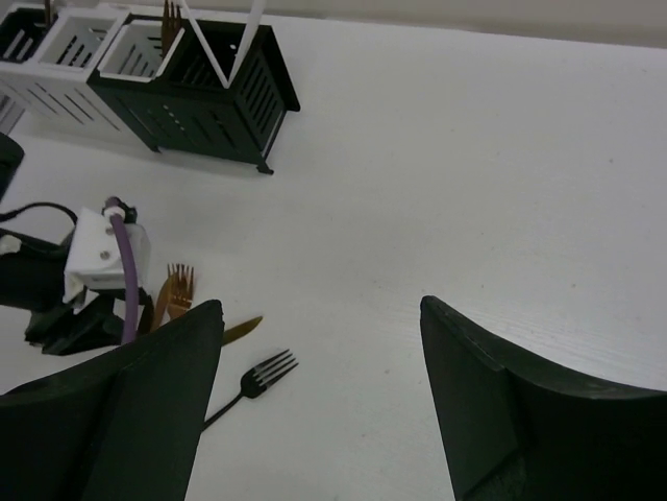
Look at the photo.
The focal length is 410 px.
lateral correction for the caddies at pixel (197, 73) - Left 150 millimeters.
finger-to-black fork at pixel (255, 378) gap - 294 millimeters.
